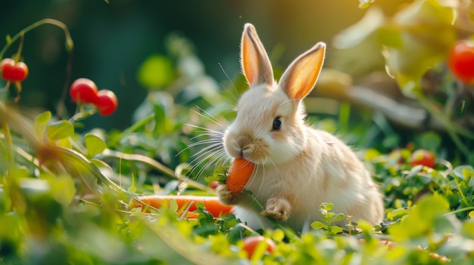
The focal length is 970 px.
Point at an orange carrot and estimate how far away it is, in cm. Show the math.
Pixel: (185, 203)
Edges: (132, 200), (232, 207)
Size in pixels = √((232 - 132)² + (207 - 200)²) = 100 px
Actual size ≈ 10.0 cm
Depth = focal length · actual size / size in pixels = 970 · 10.0 / 100 = 97.0 cm
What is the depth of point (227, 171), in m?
0.936
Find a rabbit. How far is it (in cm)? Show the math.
Pixel: (291, 149)
Edges: (244, 28), (339, 224)
Size in pixels = √((339 - 244)² + (224 - 28)²) = 218 px
Actual size ≈ 20.9 cm
Depth = focal length · actual size / size in pixels = 970 · 20.9 / 218 = 93.0 cm
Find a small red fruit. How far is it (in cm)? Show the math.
Pixel: (256, 242)
Edges: (244, 245), (274, 243)
Size in pixels = √((274 - 244)² + (245 - 243)²) = 30 px
Actual size ≈ 2.4 cm
Depth = focal length · actual size / size in pixels = 970 · 2.4 / 30 = 77.6 cm
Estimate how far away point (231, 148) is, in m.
0.910
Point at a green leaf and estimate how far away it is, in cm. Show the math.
Pixel: (360, 29)
Edges: (335, 47), (382, 13)
Size in pixels = √((382 - 335)² + (47 - 13)²) = 58 px
Actual size ≈ 5.9 cm
Depth = focal length · actual size / size in pixels = 970 · 5.9 / 58 = 98.7 cm
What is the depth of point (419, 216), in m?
0.703
